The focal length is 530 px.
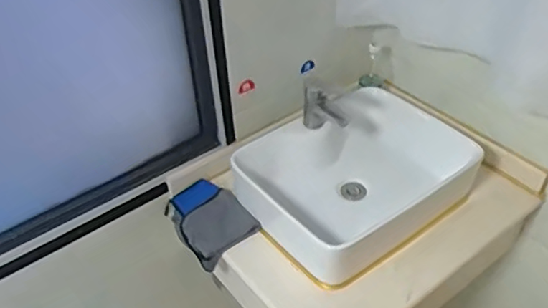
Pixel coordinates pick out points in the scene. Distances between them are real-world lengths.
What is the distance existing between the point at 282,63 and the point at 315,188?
1.188 ft

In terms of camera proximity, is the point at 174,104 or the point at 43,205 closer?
the point at 43,205

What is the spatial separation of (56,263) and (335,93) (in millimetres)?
879

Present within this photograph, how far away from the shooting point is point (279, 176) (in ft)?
4.462

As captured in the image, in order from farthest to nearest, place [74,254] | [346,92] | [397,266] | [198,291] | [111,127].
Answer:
[198,291] → [346,92] → [111,127] → [74,254] → [397,266]

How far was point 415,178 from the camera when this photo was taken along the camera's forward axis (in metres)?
1.346

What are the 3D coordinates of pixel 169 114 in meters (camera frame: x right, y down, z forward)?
(-0.286, -0.107, 1.444)

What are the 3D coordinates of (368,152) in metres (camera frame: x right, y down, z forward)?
(0.255, -0.005, 1.422)

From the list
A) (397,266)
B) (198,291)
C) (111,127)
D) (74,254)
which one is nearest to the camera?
(397,266)

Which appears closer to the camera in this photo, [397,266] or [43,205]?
[397,266]

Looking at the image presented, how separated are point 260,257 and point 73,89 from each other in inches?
26.31

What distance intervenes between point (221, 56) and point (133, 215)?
1.509ft

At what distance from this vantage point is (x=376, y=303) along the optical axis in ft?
3.593

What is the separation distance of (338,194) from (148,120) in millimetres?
548

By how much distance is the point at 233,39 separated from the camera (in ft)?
4.525

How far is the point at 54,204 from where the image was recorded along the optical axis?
128.2 centimetres

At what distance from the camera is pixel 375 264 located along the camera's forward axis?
1.160 meters

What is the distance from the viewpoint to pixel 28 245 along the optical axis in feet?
3.966

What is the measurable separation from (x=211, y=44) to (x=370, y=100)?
47.5cm

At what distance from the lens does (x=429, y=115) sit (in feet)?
4.609

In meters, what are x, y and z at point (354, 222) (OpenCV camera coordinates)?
(0.206, 0.174, 1.342)

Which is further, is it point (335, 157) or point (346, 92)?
point (346, 92)

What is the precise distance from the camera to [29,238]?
1222mm
